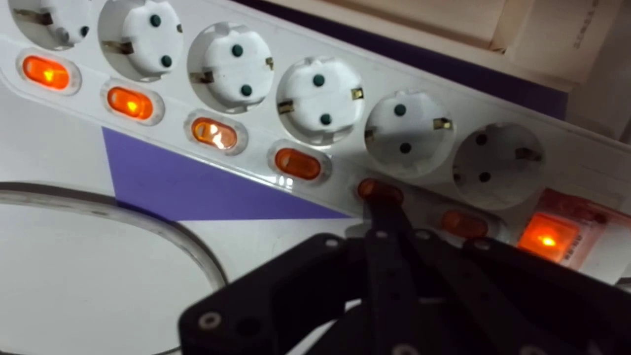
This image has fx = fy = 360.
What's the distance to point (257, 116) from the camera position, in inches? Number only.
6.4
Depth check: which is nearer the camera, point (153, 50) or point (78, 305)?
point (153, 50)
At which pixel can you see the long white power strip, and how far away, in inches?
(256, 140), 6.6 inches
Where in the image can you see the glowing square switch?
(548, 238)
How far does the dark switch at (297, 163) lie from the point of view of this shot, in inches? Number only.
6.6
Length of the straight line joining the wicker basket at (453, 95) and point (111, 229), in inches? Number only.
no wicker basket in view
